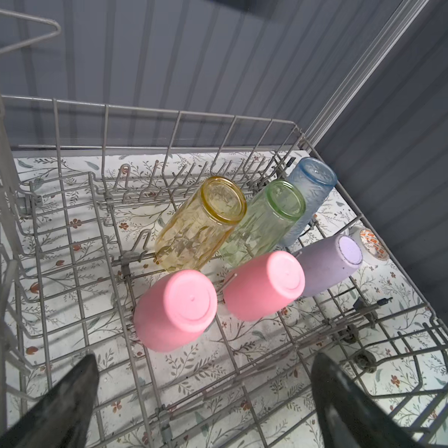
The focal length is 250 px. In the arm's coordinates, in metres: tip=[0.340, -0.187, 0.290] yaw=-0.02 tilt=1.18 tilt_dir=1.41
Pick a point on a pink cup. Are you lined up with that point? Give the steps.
Pink cup: at (175, 310)
Where the gripper would land if lowered straight down: (127, 423)
Offset right in the picture ≈ 0.018 m
Offset up in the picture ≈ 0.073 m
Picture right, in the arm's axes = (cos(yaw), sin(yaw)) = (cos(-0.02), sin(-0.02)) = (1.000, -0.020)
Picture up, in the arm's axes = (-sin(yaw), cos(yaw)) = (0.020, 1.000)
Move = offset right * picture right + offset up * picture up = 0.018 * (1.000, -0.020) + 0.073 * (0.020, 1.000) = (0.019, 0.073) m
New position = tip + move = (0.340, -0.187) + (0.019, 0.073) = (0.359, -0.114) m
Length of the move = sqrt(0.019^2 + 0.073^2) = 0.075 m
Lined up (within 0.02 m)? 0.075 >= 0.02, so no
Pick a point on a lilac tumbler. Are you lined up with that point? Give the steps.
Lilac tumbler: at (329, 258)
Where the gripper would land if lowered straight down: (127, 423)
Offset right in the picture ≈ 0.250 m
Offset up in the picture ≈ 0.180 m
Picture right, in the arm's axes = (cos(yaw), sin(yaw)) = (cos(-0.02), sin(-0.02)) = (1.000, -0.020)
Picture up, in the arm's axes = (-sin(yaw), cos(yaw)) = (0.020, 1.000)
Move = offset right * picture right + offset up * picture up = 0.250 * (1.000, -0.020) + 0.180 * (0.020, 1.000) = (0.254, 0.175) m
New position = tip + move = (0.340, -0.187) + (0.254, 0.175) = (0.594, -0.012) m
Length of the move = sqrt(0.254^2 + 0.175^2) = 0.308 m
Lined up (within 0.02 m)? 0.308 >= 0.02, so no
